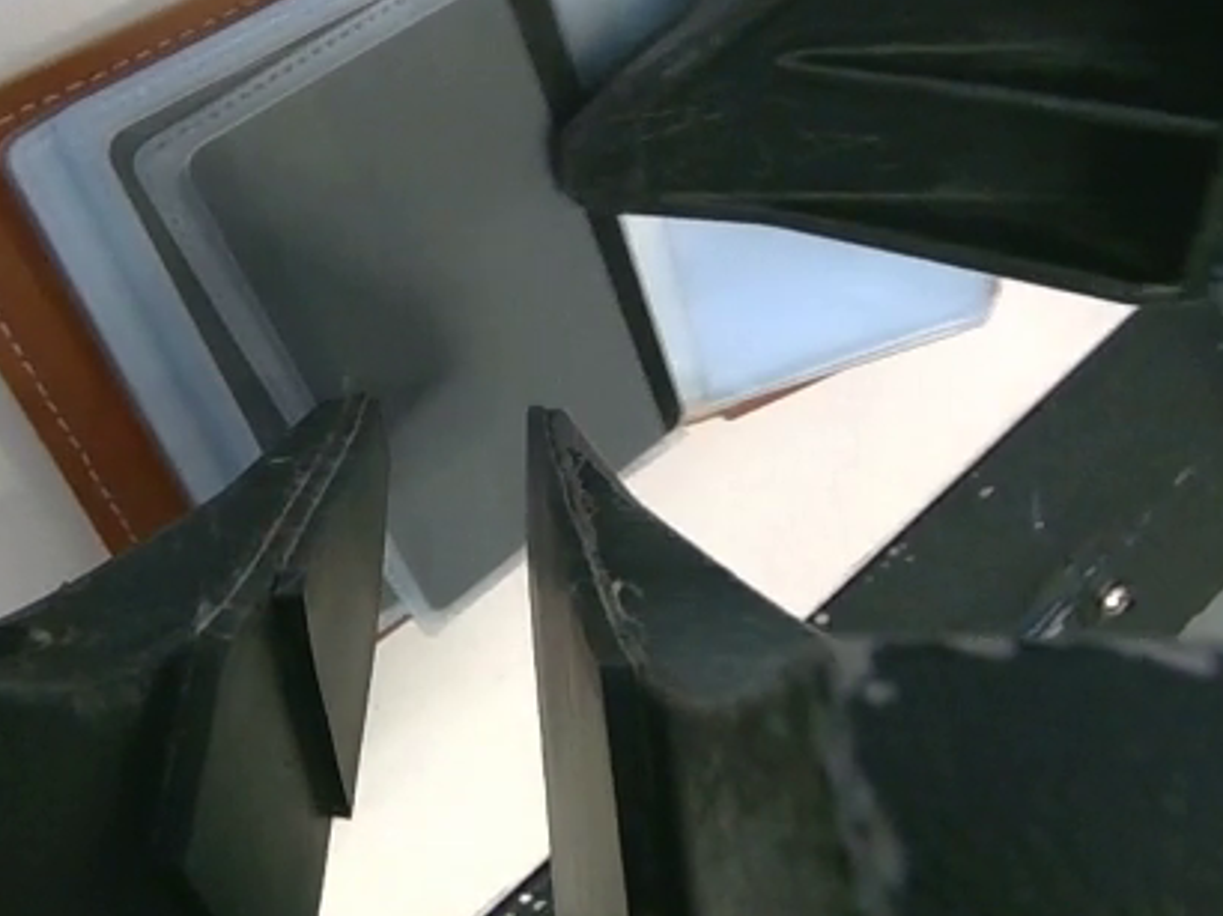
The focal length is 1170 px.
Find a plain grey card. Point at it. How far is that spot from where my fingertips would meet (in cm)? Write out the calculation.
Where the fingertips would meet: pixel (451, 419), depth ≈ 15.0 cm
Plain grey card: pixel (410, 249), depth ≈ 16.0 cm
Ahead = object depth − fingertip depth = 16.0 − 15.0 = 1.0 cm
Right of the fingertips ≈ -0.6 cm
Down from the fingertips ≈ -2.2 cm
Distance = √(ahead² + right² + down²) = √(1.0² + (-0.6)² + (-2.2)²) = 2.5 cm
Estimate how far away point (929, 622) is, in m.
0.282
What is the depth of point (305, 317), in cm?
15.6
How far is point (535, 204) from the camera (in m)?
0.169
